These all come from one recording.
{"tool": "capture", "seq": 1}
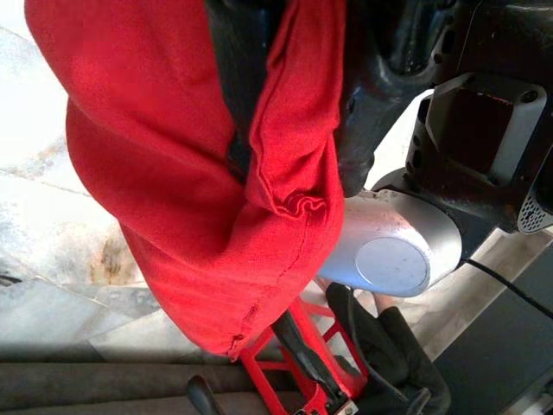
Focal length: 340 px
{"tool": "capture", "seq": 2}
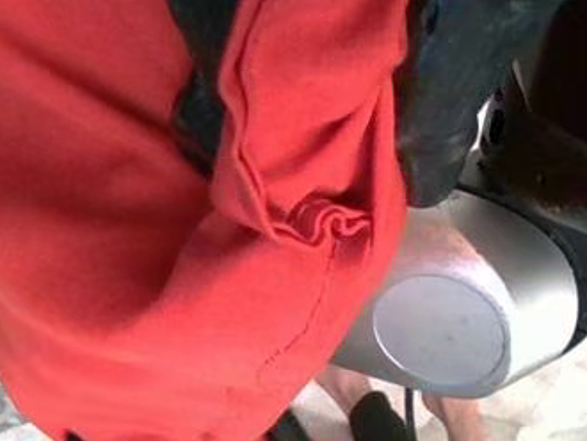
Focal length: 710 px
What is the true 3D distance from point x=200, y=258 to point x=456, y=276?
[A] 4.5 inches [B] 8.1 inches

[B]

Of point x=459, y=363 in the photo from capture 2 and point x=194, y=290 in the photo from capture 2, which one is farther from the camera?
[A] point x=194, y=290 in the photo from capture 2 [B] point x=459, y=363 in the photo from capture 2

[B]

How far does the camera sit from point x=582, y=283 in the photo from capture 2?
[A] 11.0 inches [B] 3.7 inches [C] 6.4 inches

[A]

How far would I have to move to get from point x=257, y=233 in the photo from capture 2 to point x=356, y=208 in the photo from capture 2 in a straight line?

0.5 inches

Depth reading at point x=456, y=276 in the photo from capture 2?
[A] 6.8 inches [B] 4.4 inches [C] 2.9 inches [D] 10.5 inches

[D]

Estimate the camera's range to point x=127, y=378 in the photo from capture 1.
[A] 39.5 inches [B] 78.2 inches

[A]

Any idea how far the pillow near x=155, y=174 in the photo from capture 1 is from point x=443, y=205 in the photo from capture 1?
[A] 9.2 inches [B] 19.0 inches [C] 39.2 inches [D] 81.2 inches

[A]

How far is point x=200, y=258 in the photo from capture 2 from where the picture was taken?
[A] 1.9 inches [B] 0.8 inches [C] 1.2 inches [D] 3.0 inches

[D]

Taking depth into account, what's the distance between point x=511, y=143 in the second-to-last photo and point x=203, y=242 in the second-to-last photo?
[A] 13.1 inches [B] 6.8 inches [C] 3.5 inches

[B]

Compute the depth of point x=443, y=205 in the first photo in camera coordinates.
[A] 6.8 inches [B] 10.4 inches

[B]

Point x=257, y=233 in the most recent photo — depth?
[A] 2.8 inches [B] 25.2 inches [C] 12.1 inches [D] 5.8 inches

[A]

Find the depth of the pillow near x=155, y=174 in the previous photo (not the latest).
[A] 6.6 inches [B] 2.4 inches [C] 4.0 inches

[C]

